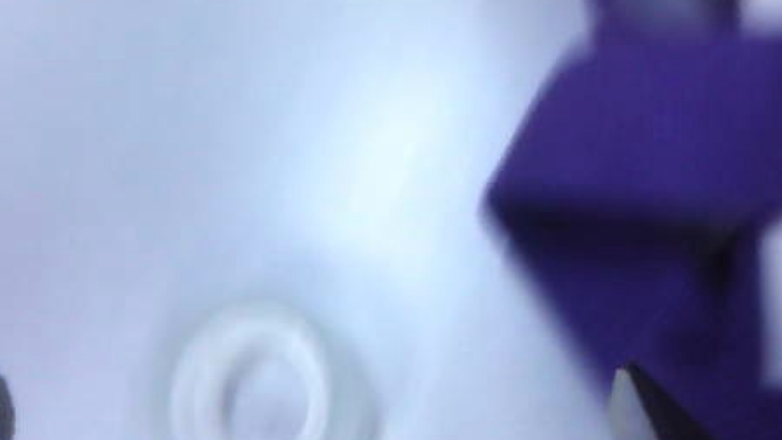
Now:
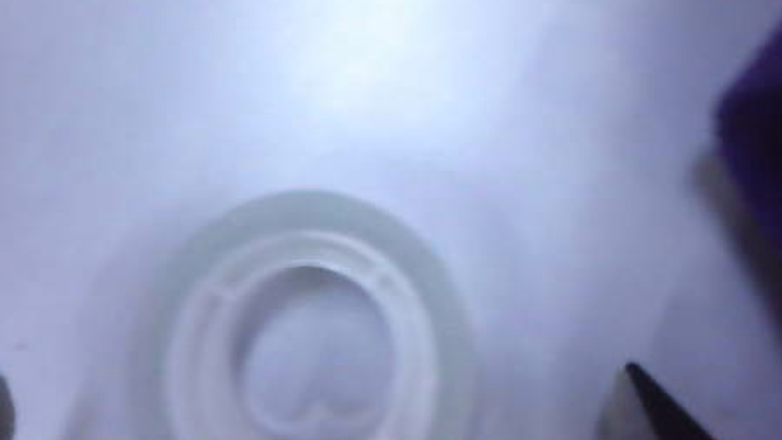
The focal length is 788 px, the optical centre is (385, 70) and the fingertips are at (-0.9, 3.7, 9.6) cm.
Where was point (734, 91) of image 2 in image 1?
[492, 190]
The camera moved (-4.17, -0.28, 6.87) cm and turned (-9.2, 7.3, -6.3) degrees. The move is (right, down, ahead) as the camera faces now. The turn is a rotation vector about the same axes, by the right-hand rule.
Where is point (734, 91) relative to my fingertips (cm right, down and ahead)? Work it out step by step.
In image 1: (492, 190)
Lens distortion: small
Corrected for the turn = (492, 190) rotated by (9.2, -7.3, 6.3) degrees = (384, 67)
Disparity in x = 384 - 734 = -350 px
Pixels from centre = 384 - 385 = -1 px
Depth = (focal length * move right - pixels from centre * move ahead) / disparity = (788 * (-4.17) - (-1) * 6.87) / (-350) = (-3285.96 - (-6.87)) / (-350) = -3279.09 / (-350) = 9.4 cm
Right of the camera = (x - centre x) * depth / focal length = (734 - 385) * 9.4 / 788 = 4.2 cm
Down from the camera = (y - centre y) * depth / focal length = (91 - 70) * 9.4 / 788 = 0.3 cm
From the fingertips = (right, down, depth) - fingertips = (4.2, 0.3, 9.4) - (-0.9, 3.7, 9.6) = (5.1, -3.4, -0.2) cm
Would the fingertips close on that exact spot? no
